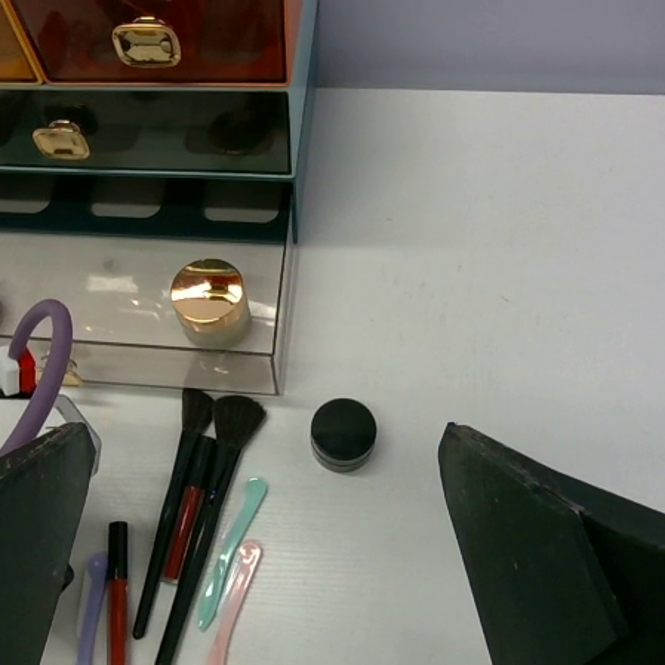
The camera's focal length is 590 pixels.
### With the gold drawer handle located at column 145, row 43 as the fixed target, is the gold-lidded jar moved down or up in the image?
up

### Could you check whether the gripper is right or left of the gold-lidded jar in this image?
right

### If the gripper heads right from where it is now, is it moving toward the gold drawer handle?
nope

